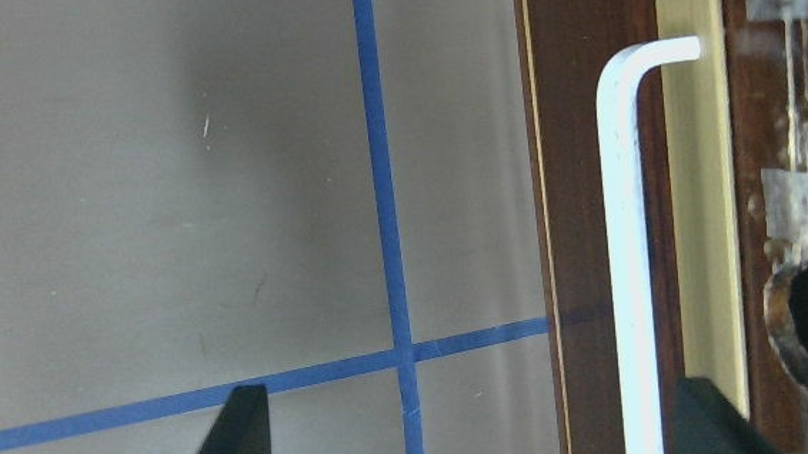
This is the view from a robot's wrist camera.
How far off is the bent metal handle from the hand's fingertips, in cm? Tell me briefly. -> 10.8 cm away.
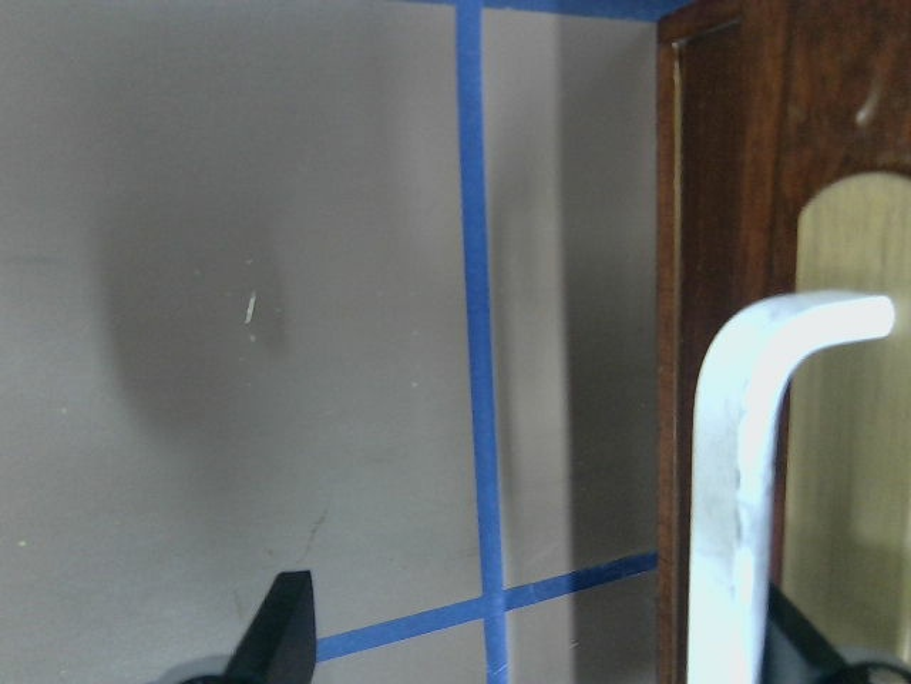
How far off is the bent metal handle at (763, 342) from the hand's fingertips, in cm? Tell me briefly. -> 8.0 cm away.
